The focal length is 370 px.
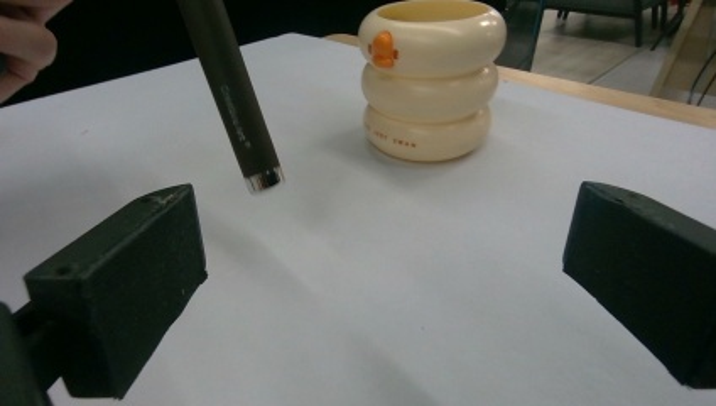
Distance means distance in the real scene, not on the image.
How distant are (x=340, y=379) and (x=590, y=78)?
275.2 cm

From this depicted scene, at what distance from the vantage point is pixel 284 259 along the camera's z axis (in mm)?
213

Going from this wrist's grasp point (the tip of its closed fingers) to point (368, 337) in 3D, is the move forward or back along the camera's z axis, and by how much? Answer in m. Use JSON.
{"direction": "forward", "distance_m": 0.058}

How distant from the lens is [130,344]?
2.51 inches

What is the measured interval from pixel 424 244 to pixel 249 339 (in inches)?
4.25

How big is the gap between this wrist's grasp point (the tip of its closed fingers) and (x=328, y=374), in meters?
0.08

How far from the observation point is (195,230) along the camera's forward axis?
0.280 feet

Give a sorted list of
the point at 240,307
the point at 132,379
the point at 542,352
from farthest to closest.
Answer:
the point at 240,307
the point at 542,352
the point at 132,379

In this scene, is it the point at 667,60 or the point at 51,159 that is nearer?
the point at 51,159

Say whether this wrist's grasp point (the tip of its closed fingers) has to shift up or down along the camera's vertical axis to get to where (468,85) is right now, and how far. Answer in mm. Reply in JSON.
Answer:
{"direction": "up", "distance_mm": 85}

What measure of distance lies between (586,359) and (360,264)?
0.11 metres

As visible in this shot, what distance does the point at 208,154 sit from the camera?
31.6cm

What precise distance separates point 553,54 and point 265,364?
3.18 m

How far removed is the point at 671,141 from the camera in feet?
0.95

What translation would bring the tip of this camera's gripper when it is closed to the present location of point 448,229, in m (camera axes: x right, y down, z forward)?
(0.047, 0.010, 0.113)

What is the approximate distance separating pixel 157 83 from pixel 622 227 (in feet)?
1.72

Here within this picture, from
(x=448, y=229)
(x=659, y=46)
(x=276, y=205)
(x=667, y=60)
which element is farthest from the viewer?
(x=659, y=46)

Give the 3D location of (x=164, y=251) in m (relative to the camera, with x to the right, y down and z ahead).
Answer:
(-0.039, 0.010, 0.074)

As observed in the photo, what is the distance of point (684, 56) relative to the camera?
1.17 meters

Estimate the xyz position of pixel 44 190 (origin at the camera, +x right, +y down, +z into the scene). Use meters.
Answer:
(-0.246, -0.010, 0.286)

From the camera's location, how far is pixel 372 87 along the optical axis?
10.44 inches

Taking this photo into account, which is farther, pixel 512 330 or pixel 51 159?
pixel 51 159

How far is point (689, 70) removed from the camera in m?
1.17

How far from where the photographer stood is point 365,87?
0.27m

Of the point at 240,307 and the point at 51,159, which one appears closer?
the point at 240,307

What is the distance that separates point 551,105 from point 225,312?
13.34 inches

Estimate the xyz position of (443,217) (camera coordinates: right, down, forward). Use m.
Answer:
(0.055, 0.009, 0.234)
